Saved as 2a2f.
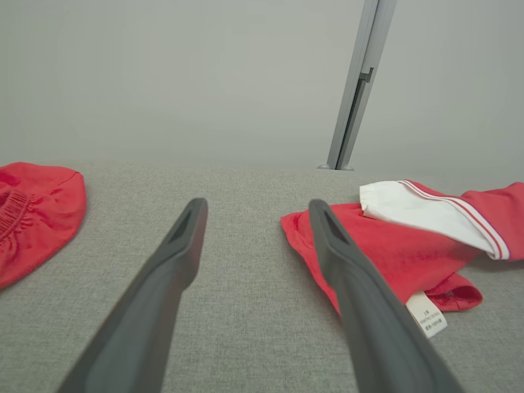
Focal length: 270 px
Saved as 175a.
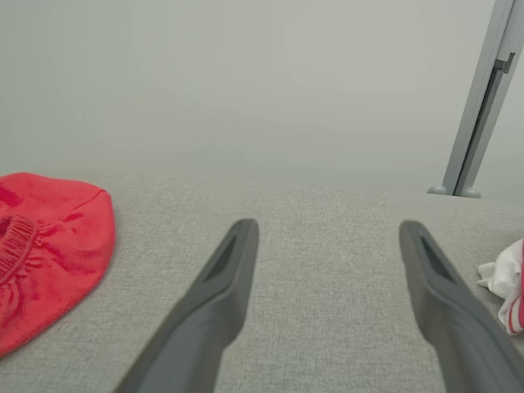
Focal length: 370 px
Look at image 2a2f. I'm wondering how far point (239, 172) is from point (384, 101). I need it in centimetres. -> approximately 48.0 centimetres
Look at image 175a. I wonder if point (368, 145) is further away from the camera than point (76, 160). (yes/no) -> no
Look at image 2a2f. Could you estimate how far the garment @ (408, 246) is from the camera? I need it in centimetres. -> approximately 22.9 centimetres
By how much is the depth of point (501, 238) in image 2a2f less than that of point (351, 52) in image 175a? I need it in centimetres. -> 36.6 centimetres
